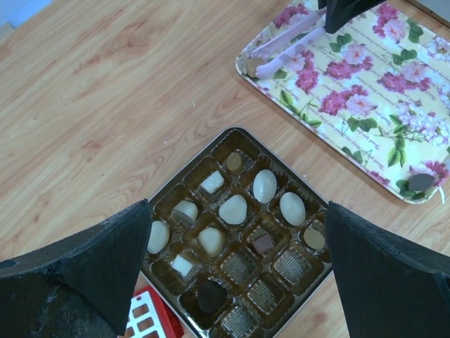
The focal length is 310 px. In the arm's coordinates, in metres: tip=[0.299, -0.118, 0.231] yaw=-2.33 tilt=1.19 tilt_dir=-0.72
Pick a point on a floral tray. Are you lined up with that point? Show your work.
Floral tray: pixel (372, 88)
Spot straight below the gripper: (254, 241)
Offset right in the picture ≈ 0.155 m
Offset up in the picture ≈ 0.195 m
Picture right, in the arm's axes = (cos(yaw), sin(yaw)) = (cos(-2.33), sin(-2.33)) = (-0.688, -0.725)
Picture up, in the arm's axes = (-sin(yaw), cos(yaw)) = (0.725, -0.688)
Move = offset right × picture right + offset up × picture up = 0.155 × (-0.688, -0.725) + 0.195 × (0.725, -0.688) = (0.035, -0.247) m
New position = tip + move = (0.299, -0.118) + (0.035, -0.247) = (0.334, -0.365) m
Length of the move = √(0.035² + (-0.247)²) = 0.249 m
Lined up (within 0.02 m)? 0.249 ≥ 0.02, so no
